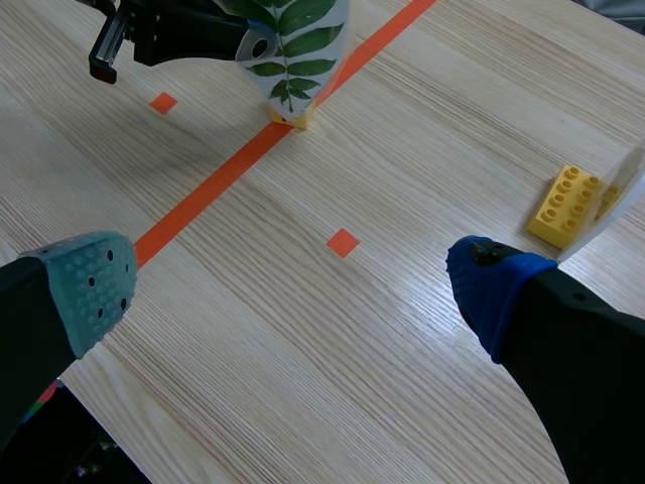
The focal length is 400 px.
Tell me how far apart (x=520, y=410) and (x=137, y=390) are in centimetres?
26.8

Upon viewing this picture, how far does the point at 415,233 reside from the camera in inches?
12.72

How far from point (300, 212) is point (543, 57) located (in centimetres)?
30.5

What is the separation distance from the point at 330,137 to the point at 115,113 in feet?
0.66

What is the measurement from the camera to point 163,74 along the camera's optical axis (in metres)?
0.38

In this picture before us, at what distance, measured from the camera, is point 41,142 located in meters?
0.35

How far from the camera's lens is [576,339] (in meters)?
0.07

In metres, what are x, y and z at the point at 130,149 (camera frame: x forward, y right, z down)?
(0.348, -0.176, -0.080)

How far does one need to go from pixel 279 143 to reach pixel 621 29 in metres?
0.39

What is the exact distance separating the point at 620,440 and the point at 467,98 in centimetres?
37.0

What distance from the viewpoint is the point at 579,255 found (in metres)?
0.32

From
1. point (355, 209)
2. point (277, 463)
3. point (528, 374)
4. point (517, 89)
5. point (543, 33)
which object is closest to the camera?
point (528, 374)

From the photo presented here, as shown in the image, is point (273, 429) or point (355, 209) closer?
point (273, 429)

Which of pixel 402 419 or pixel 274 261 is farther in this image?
pixel 274 261

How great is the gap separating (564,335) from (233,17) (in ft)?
0.80

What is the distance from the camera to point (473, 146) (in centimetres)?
35.8

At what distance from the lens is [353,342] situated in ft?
0.94

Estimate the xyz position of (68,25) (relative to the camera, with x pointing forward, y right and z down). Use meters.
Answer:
(0.407, -0.273, -0.224)

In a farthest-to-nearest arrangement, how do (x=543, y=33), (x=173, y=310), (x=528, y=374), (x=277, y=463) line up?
(x=543, y=33) → (x=173, y=310) → (x=277, y=463) → (x=528, y=374)

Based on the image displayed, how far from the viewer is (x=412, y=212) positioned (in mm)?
331

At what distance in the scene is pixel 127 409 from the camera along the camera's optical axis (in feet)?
0.88

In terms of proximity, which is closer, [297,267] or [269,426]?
[269,426]

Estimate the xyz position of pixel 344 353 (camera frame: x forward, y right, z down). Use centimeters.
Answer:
(28.5, 1.1, 8.2)
